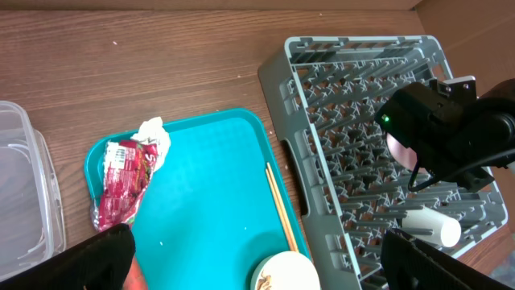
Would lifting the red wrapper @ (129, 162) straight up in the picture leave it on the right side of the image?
No
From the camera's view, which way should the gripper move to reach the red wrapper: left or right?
Left
